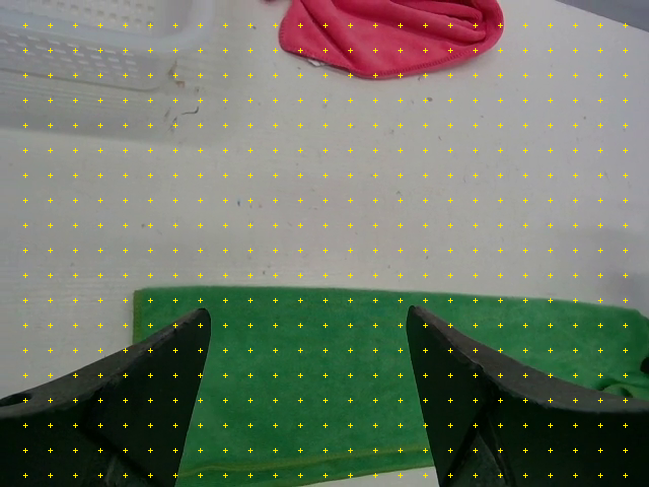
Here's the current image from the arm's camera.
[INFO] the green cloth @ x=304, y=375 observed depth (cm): 31.9
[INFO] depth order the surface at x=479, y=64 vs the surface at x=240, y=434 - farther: surface at x=479, y=64
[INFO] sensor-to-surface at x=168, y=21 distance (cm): 34.9
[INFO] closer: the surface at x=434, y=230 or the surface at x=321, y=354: surface at x=321, y=354
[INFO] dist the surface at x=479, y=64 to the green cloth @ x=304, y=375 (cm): 41.7
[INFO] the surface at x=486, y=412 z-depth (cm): 7.8
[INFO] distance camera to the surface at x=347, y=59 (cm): 40.8
